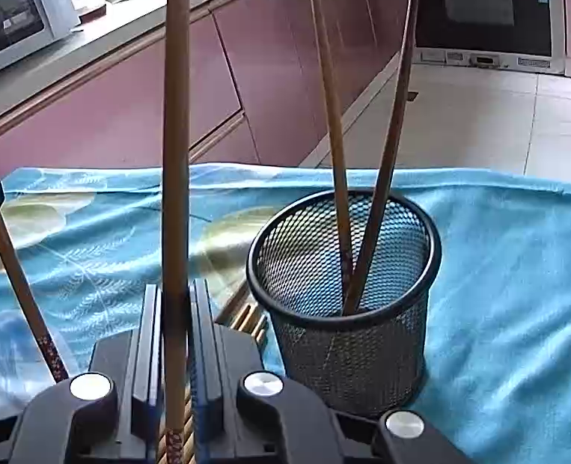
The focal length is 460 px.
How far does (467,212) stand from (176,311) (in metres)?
0.283

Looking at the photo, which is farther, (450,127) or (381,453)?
(450,127)

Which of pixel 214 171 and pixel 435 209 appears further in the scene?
pixel 214 171

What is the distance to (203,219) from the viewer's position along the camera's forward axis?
40.3 cm

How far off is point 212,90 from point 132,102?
0.896 ft

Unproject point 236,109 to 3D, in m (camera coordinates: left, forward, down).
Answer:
(0.131, 1.256, -0.342)

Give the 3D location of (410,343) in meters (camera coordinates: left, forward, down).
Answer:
(-0.060, 0.207, 0.052)

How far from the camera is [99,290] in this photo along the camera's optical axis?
35.4 centimetres

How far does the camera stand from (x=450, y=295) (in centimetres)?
28.7

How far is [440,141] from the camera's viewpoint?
67.24 inches

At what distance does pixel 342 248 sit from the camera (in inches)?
9.05

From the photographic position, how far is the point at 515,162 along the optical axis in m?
1.519

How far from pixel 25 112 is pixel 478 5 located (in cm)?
205.6

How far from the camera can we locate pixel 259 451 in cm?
7.4

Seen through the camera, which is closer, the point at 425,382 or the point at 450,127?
the point at 425,382

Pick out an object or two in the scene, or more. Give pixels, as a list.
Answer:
- black mesh cup [347,304]

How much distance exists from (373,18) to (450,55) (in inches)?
19.84

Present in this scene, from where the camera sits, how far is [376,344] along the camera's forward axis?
7.54 inches
